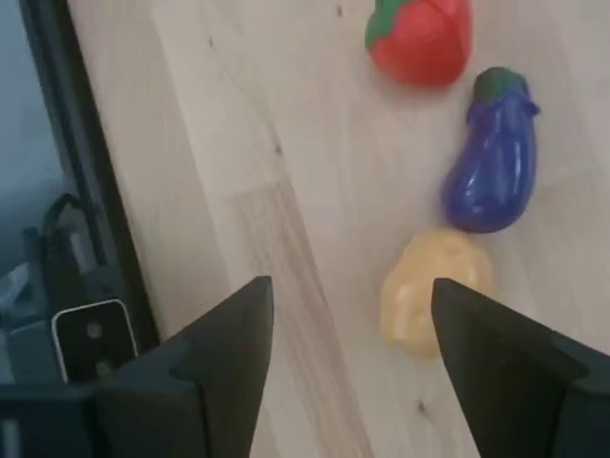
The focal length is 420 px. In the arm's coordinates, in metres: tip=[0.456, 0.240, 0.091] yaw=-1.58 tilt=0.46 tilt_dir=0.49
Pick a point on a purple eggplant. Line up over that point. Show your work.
Purple eggplant: at (489, 183)
Going straight down, the gripper lands at: (385, 277)
Gap right in the picture ≈ 0.042 m
Gap up in the picture ≈ 0.037 m
Picture right, in the arm's axes = (cos(yaw), sin(yaw)) = (cos(-1.58), sin(-1.58)) = (-0.009, -1.000)
Picture up, in the arm's axes = (-sin(yaw), cos(yaw)) = (1.000, -0.009)
Move = gap right × picture right + gap up × picture up = 0.042 × (-0.009, -1.000) + 0.037 × (1.000, -0.009) = (0.037, -0.042) m
New position = tip + move = (0.456, 0.240) + (0.037, -0.042) = (0.493, 0.198) m
Distance to move = √(0.037² + (-0.042)²) = 0.056 m
Lined up to begin with (within 0.02 m)? 0.056 ≥ 0.02, so no
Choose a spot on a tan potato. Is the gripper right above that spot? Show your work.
Tan potato: at (441, 255)
Going straight down, the gripper lands at: (385, 277)
Gap right in the picture ≈ 0.023 m
Gap up in the picture ≈ 0.009 m
Picture right, in the arm's axes = (cos(yaw), sin(yaw)) = (cos(-1.58), sin(-1.58)) = (-0.009, -1.000)
Picture up, in the arm's axes = (-sin(yaw), cos(yaw)) = (1.000, -0.009)
Move = gap right × picture right + gap up × picture up = 0.023 × (-0.009, -1.000) + 0.009 × (1.000, -0.009) = (0.009, -0.023) m
New position = tip + move = (0.456, 0.240) + (0.009, -0.023) = (0.465, 0.217) m
Distance to move = √(0.009² + (-0.023)²) = 0.025 m
Lined up (within 0.02 m)? 0.025 ≥ 0.02, so no
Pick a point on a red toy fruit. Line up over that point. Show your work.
Red toy fruit: at (418, 29)
Going straight down, the gripper lands at: (385, 277)
Gap right in the picture ≈ 0.015 m
Gap up in the picture ≈ 0.096 m
Picture right, in the arm's axes = (cos(yaw), sin(yaw)) = (cos(-1.58), sin(-1.58)) = (-0.009, -1.000)
Picture up, in the arm's axes = (-sin(yaw), cos(yaw)) = (1.000, -0.009)
Move = gap right × picture right + gap up × picture up = 0.015 × (-0.009, -1.000) + 0.096 × (1.000, -0.009) = (0.096, -0.016) m
New position = tip + move = (0.456, 0.240) + (0.096, -0.016) = (0.552, 0.224) m
Distance to move = √(0.096² + (-0.016)²) = 0.097 m
Lined up to begin with (within 0.02 m)? 0.097 ≥ 0.02, so no
